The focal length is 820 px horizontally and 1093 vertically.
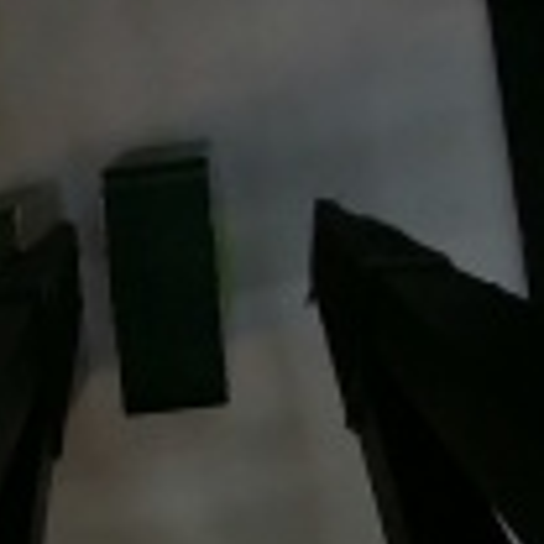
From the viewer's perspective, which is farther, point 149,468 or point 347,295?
point 149,468

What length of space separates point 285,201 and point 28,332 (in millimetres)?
89

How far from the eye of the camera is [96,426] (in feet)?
0.64

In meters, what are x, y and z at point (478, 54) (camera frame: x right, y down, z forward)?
(0.045, -0.036, 0.185)

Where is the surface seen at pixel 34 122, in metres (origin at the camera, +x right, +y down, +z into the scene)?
(-0.055, -0.025, 0.182)

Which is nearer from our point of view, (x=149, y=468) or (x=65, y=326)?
(x=65, y=326)

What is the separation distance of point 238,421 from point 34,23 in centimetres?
8.3

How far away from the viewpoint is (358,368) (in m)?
0.13

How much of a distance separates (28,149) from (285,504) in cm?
8.6

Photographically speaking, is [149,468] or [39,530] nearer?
[39,530]

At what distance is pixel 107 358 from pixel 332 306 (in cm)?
7.2

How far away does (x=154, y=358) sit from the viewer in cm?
16.5

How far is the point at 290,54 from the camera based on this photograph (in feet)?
0.60

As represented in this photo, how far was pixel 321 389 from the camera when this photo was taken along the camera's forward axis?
19.5 centimetres

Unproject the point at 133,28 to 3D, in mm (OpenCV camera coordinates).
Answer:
(-31, -41, 180)

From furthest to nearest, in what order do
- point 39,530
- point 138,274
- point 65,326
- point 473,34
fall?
1. point 473,34
2. point 138,274
3. point 65,326
4. point 39,530

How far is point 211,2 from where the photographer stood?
18.0 cm

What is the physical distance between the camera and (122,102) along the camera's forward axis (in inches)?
7.17

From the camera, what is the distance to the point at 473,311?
0.346 ft

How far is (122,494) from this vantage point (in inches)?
7.73

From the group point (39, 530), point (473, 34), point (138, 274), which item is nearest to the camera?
point (39, 530)

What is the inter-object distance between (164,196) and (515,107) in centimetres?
8.1

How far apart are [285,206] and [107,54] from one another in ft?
0.16
